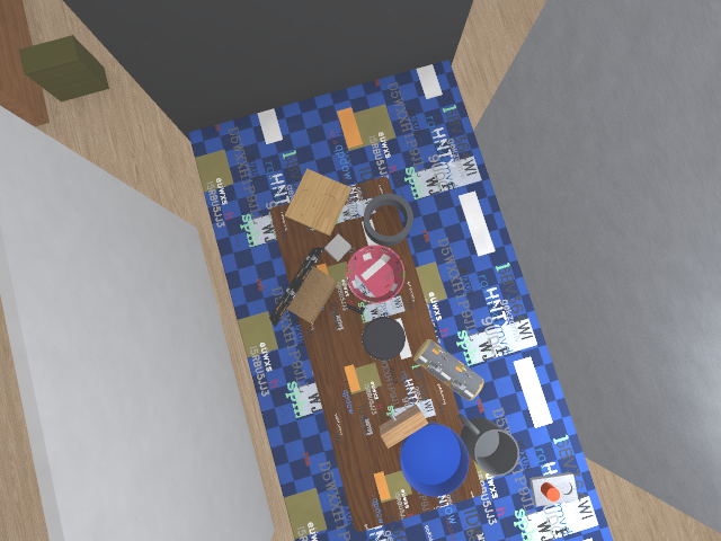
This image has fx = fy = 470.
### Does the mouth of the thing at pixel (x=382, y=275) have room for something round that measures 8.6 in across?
no

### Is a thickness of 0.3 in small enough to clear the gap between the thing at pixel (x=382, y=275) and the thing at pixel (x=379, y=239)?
yes

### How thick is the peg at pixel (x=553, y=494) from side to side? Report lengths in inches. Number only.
1.0

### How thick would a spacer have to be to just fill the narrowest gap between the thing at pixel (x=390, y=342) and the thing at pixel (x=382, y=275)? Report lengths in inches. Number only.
1.2

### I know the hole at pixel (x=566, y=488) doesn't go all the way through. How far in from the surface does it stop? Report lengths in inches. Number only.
0.3

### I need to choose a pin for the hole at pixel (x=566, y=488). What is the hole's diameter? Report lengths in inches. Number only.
1.0

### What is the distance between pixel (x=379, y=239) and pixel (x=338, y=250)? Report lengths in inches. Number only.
3.3

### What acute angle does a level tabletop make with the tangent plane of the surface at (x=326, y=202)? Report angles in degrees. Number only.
1

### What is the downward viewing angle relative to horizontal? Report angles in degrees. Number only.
83

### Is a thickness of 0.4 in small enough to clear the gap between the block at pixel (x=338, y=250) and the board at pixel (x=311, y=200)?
yes

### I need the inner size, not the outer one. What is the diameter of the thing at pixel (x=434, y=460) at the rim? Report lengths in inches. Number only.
4.9

